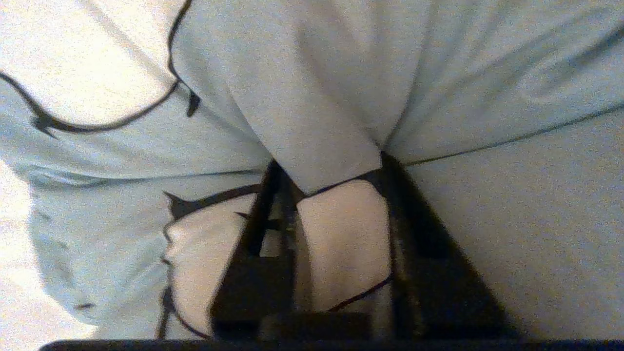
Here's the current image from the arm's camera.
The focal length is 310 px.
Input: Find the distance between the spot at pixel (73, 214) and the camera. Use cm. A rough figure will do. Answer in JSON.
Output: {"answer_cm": 16}
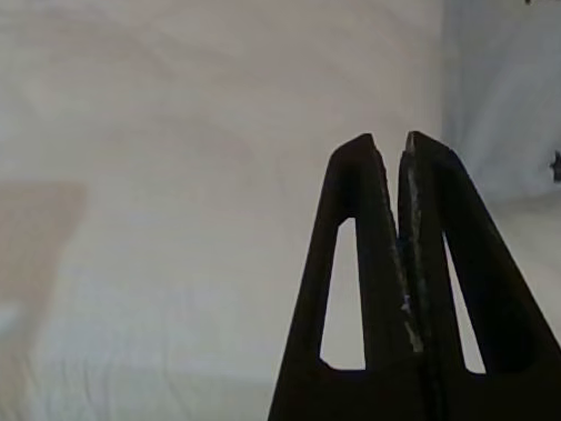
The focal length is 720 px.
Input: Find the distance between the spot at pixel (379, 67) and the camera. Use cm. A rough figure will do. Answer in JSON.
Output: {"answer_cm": 56}
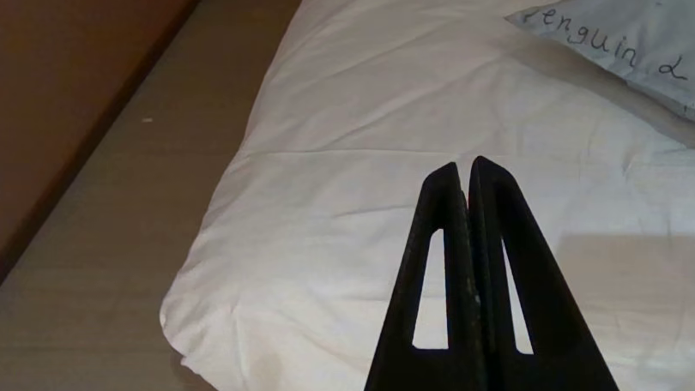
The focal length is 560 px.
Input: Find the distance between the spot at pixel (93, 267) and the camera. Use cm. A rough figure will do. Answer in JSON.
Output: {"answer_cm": 133}
